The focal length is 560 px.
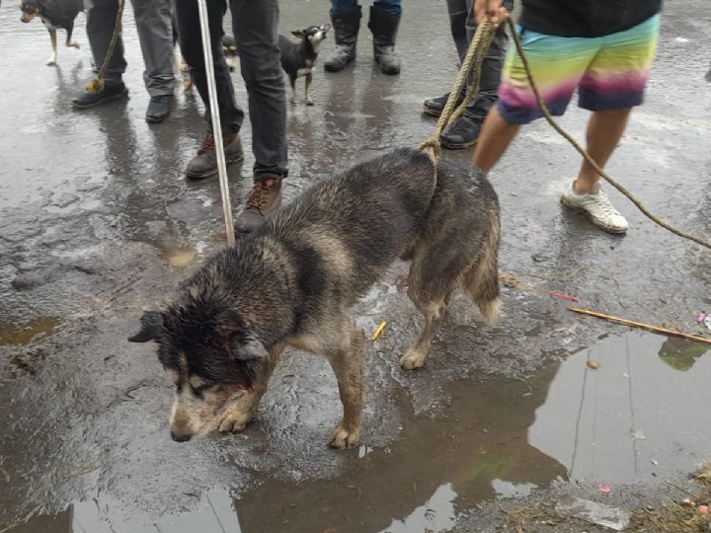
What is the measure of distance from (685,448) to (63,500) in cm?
278

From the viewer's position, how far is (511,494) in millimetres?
2444

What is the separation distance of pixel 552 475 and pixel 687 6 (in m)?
9.47

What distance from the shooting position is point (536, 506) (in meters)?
2.39

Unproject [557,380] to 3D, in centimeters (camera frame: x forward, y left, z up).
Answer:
(303, -106, -60)

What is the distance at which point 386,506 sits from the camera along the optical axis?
2365 mm

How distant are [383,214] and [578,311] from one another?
60.7 inches

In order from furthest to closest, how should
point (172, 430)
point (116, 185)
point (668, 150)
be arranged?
point (668, 150) → point (116, 185) → point (172, 430)

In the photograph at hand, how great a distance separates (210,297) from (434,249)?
125 cm

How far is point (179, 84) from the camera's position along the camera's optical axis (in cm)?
621

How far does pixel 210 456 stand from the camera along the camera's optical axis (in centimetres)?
250

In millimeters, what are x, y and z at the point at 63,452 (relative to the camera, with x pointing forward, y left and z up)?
(2435, 1322, -844)

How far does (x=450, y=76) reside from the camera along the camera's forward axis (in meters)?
6.66

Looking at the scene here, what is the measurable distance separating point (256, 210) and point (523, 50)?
200 centimetres

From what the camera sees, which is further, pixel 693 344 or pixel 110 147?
pixel 110 147

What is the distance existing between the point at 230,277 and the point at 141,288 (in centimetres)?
147

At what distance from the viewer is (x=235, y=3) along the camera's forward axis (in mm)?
3509

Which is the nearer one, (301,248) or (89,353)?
(301,248)

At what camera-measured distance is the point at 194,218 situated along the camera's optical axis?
4040mm

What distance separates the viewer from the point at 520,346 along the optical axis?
3223 millimetres

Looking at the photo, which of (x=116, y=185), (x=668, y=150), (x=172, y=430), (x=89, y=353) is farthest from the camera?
(x=668, y=150)

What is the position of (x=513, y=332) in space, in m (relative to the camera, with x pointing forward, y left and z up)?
(3.32, -0.91, -0.38)
